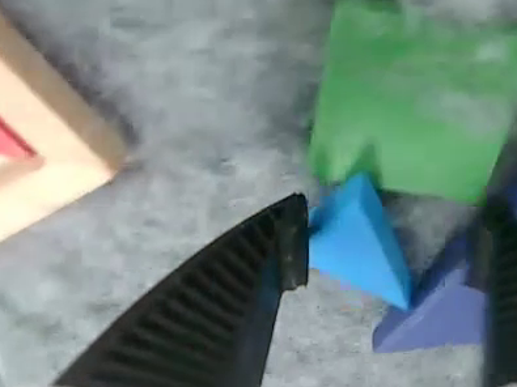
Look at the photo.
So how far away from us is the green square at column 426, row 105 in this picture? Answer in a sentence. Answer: Measured from the camera, the green square at column 426, row 105 is 11.3 cm away.
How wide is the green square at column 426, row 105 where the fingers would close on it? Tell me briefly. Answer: The green square at column 426, row 105 measures 3.8 cm across.
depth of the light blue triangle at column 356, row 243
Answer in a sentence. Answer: In camera coordinates, the light blue triangle at column 356, row 243 has a depth of 12.3 cm.
